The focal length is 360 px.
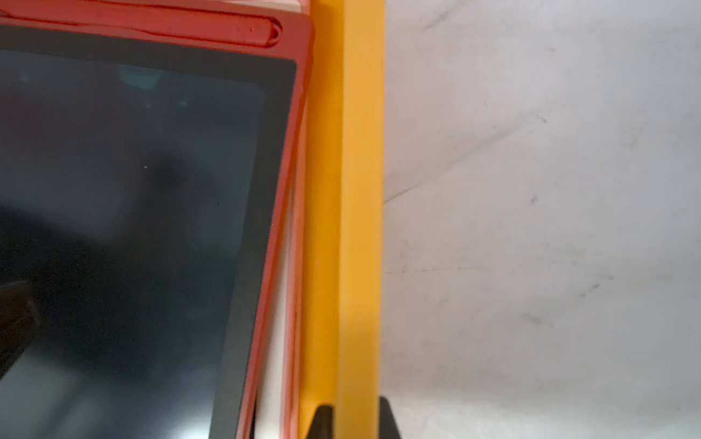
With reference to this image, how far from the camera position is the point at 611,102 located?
13.3 centimetres

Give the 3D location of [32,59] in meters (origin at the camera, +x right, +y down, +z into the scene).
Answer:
(-0.113, -0.053, 0.127)

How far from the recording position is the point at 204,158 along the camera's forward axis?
119 mm

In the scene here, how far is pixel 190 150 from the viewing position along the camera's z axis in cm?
12.0

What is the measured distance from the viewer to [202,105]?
0.395 ft

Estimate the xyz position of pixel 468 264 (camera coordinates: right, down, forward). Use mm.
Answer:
(43, 15, 134)

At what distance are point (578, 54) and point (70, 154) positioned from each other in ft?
0.60

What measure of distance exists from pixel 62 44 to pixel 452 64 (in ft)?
0.46

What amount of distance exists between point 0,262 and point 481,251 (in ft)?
0.56

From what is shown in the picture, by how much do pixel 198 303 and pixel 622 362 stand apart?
147 mm

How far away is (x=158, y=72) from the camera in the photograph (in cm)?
12.3

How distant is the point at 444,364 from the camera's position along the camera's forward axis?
0.438ft

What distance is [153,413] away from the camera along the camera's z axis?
115 mm

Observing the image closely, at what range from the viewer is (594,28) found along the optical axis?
13.5cm

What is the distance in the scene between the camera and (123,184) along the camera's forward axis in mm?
120

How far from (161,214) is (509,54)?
0.14 meters

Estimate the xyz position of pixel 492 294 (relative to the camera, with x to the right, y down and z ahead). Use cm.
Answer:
(5.2, 2.5, 13.3)

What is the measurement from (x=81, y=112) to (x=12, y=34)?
0.130 ft
